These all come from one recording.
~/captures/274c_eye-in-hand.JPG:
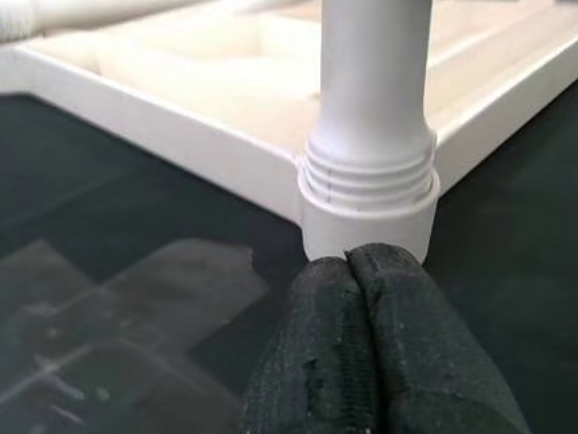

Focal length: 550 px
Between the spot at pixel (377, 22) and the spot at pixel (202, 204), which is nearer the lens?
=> the spot at pixel (377, 22)
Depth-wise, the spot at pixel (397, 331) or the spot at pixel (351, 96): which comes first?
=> the spot at pixel (397, 331)
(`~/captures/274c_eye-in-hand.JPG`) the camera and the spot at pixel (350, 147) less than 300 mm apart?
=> yep
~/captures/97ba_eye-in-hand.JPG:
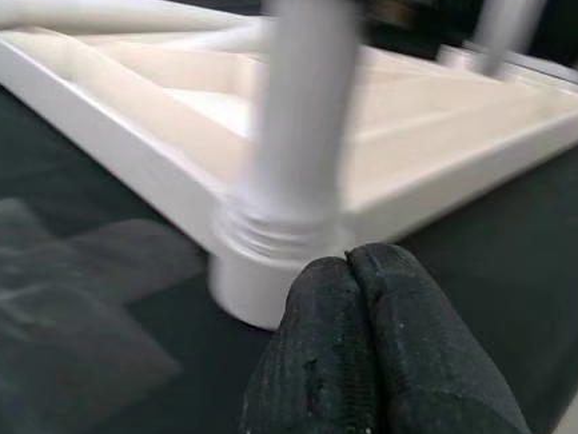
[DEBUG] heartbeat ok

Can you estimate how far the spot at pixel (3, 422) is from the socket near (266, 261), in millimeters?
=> 84 mm
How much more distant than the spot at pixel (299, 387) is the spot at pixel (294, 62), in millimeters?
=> 86 mm
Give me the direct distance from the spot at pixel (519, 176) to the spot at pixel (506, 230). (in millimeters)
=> 92 mm
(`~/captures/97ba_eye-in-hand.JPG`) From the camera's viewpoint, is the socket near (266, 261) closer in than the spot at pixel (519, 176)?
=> yep
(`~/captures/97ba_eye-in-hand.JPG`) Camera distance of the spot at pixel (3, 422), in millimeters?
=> 145 mm
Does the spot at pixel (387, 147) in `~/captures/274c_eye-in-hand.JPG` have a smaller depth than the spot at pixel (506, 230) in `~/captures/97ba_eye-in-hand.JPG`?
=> yep
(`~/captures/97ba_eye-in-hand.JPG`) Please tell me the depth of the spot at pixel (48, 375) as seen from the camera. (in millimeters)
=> 159 mm
